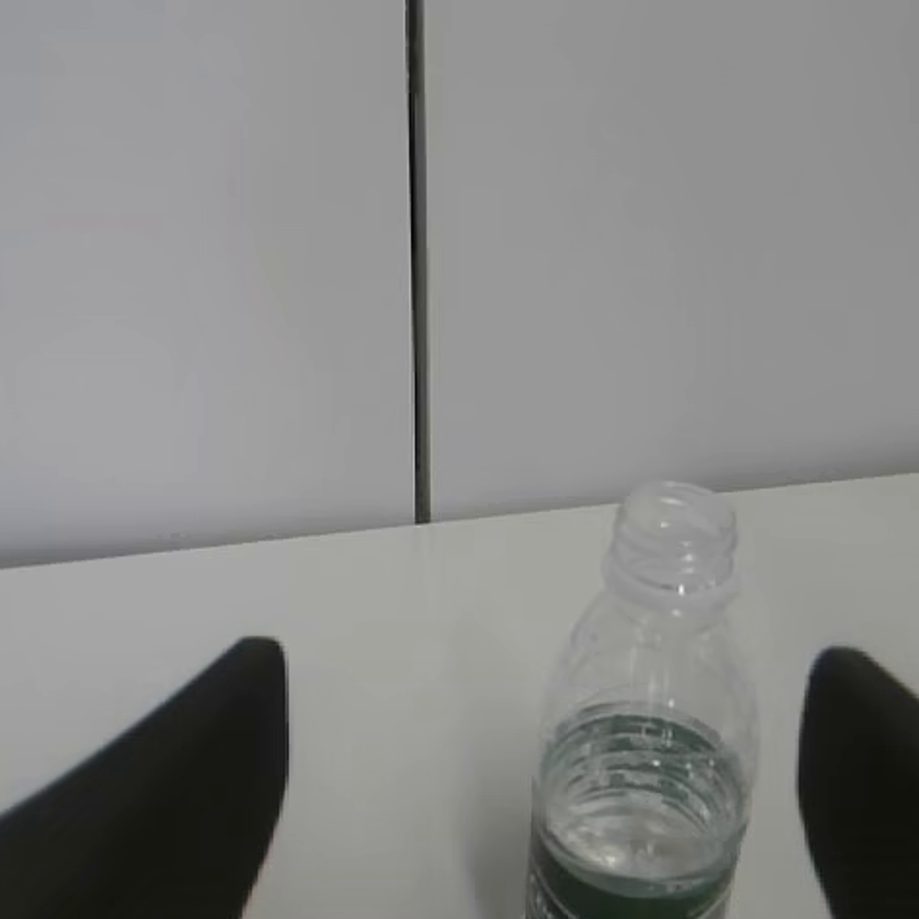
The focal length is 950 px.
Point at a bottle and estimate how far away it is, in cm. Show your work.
Pixel: (642, 786)
Opposite edges: (545, 702), (754, 717)
Size in the image = √((754 − 545)² + (717 − 702)²) = 210 px
Real size ≈ 5.4 cm
Depth = focal length × real size ÷ size in the image = 950 × 5.4 ÷ 210 = 24.4 cm
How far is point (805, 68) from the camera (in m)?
0.485
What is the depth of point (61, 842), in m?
0.074
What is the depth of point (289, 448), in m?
0.492
